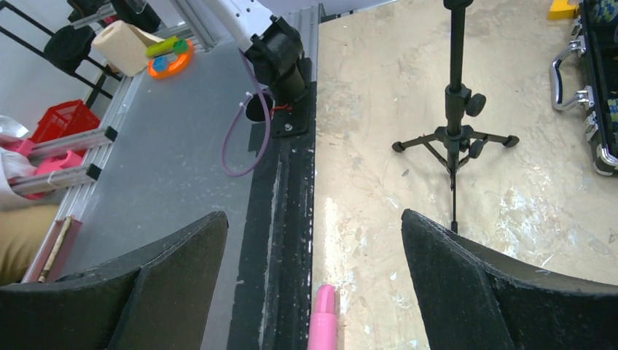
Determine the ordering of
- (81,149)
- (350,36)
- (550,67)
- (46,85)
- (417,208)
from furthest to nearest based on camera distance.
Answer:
(46,85) → (81,149) → (350,36) → (550,67) → (417,208)

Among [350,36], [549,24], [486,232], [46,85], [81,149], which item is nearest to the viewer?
[486,232]

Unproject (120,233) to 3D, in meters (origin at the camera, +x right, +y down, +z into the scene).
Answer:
(-0.361, 0.101, 0.583)

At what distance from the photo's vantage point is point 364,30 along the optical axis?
65.9cm

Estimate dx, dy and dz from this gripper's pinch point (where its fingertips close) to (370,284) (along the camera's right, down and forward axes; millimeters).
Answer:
(72, 107, 250)

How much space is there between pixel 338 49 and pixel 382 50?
3.78 inches

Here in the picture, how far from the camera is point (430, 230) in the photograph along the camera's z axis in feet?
0.37

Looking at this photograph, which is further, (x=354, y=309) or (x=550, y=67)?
(x=550, y=67)

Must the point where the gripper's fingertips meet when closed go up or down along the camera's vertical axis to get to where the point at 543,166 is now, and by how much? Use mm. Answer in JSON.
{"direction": "up", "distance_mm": 42}

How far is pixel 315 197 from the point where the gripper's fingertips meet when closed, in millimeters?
342

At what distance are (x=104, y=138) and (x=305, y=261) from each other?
60.1cm

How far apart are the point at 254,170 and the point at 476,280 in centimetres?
49.5

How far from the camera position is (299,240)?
1.507 feet

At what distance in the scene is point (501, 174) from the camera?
41.3 cm

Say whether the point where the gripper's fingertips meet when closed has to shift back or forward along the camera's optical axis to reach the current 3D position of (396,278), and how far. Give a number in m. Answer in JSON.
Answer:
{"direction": "forward", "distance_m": 0.243}

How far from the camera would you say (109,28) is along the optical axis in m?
0.82

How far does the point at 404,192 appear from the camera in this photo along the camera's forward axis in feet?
1.46

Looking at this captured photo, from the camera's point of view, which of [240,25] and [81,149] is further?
[81,149]

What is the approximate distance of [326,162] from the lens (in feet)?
1.70

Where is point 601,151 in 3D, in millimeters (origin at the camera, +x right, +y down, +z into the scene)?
(321, -31, 350)

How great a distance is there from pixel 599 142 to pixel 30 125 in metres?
2.95

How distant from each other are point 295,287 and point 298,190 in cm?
15.0

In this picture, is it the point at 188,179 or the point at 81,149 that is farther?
the point at 81,149

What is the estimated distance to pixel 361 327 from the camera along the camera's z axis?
37.6cm

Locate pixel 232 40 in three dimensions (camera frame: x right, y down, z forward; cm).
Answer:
(-20.9, -35.4, 80.3)

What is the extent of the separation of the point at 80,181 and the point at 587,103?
914 millimetres

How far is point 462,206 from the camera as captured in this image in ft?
1.34
